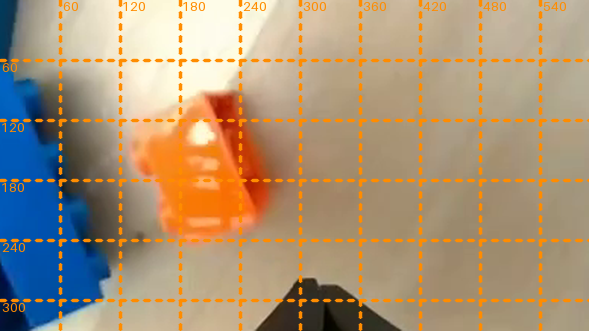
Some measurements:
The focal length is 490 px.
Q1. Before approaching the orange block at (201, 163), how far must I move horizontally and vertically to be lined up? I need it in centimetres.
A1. 2.8 cm left; 2.9 cm up

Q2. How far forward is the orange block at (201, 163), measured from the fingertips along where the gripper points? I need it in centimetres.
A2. 2.4 cm

